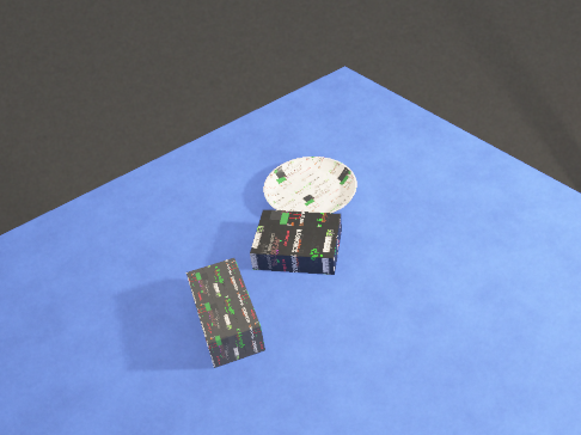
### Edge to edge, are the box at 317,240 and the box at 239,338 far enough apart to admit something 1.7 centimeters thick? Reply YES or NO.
YES

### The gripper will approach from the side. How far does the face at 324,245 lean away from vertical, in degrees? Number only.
90

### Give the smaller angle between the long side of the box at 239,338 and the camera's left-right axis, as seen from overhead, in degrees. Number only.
71

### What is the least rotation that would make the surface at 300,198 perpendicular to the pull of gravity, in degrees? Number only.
0

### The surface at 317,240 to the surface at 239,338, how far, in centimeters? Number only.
19.8

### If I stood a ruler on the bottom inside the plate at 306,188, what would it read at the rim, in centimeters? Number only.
1.5

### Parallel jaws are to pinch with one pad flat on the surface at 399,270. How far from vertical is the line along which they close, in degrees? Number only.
0

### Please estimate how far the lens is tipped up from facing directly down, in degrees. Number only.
47

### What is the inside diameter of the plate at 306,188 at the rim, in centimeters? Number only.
14.9

